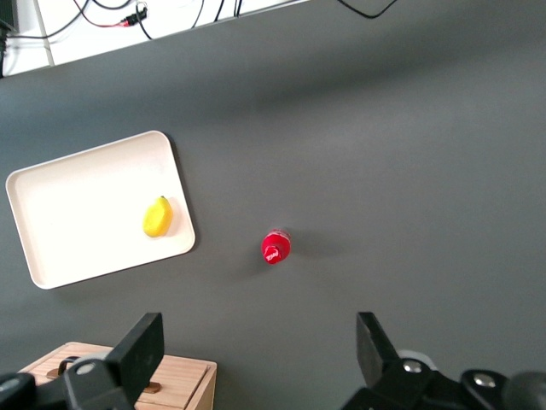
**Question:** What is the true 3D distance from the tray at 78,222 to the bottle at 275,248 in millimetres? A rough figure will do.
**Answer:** about 460 mm

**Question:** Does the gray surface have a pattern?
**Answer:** No, it is a plain, smooth-looking gray without any clear pattern.

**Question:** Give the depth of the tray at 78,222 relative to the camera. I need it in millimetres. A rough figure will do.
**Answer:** about 703 mm

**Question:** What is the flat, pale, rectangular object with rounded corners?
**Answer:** A tray

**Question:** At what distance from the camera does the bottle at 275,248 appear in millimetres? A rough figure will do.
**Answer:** about 531 mm

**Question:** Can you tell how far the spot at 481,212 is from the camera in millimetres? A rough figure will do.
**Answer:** about 674 mm

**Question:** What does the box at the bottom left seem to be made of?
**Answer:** It seems to be made of light-colored wood.

